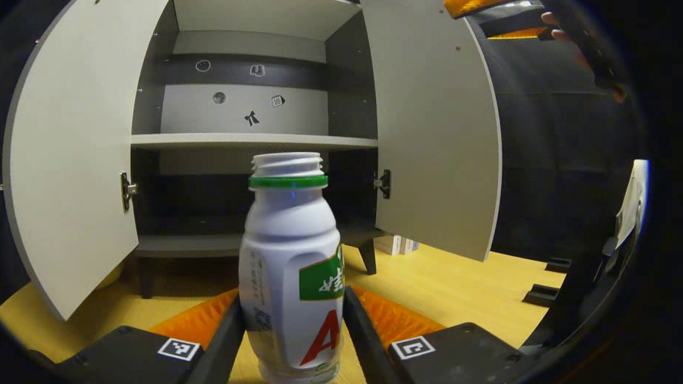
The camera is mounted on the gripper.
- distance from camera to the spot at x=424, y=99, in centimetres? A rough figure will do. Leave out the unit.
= 33
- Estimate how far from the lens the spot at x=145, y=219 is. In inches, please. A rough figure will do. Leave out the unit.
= 13
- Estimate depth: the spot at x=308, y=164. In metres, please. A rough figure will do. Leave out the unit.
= 0.11
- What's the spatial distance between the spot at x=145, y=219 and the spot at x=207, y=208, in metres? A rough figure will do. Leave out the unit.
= 0.17
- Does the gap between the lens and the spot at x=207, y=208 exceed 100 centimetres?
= No
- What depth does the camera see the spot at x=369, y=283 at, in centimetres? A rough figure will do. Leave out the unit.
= 44
